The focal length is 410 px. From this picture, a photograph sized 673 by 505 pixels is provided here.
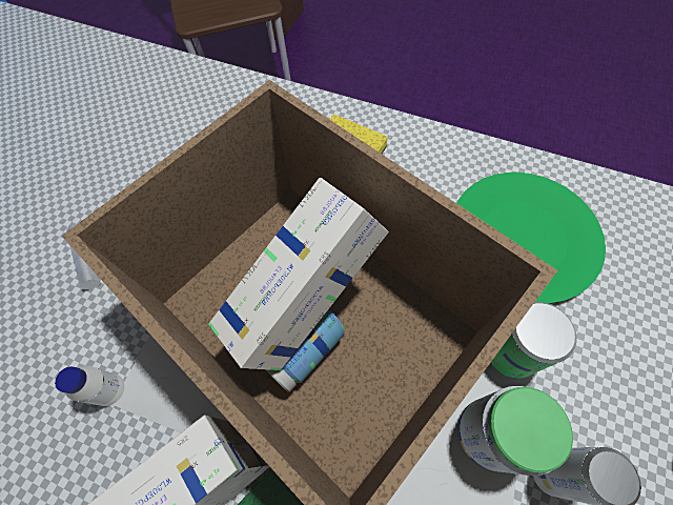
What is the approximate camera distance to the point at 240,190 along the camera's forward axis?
0.590 metres

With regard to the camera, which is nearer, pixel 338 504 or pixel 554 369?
pixel 338 504

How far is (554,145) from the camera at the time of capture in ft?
6.138

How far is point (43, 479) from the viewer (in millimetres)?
520

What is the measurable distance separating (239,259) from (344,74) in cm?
176.8

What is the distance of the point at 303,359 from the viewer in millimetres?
509

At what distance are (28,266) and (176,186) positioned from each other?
36.4cm

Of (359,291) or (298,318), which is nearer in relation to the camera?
(298,318)

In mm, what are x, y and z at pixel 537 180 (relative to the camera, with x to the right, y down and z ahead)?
(336, -120, 677)

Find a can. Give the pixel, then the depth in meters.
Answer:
(536, 342), 0.466 meters

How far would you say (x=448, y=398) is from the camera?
33.9cm

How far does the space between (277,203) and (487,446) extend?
0.469 metres

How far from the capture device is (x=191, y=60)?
2.833 ft

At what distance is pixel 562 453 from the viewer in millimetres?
393

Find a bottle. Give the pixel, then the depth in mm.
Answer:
(89, 385), 498 mm

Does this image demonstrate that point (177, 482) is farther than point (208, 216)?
No

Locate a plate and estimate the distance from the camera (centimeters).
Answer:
[543, 226], 65.2 centimeters

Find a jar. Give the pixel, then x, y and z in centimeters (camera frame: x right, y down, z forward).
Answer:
[516,431], at (17.9, 17.8, 40.3)

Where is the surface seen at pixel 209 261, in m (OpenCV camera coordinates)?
(-0.201, 0.014, 0.642)

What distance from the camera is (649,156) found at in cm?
182.6

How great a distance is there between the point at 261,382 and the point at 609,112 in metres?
2.161
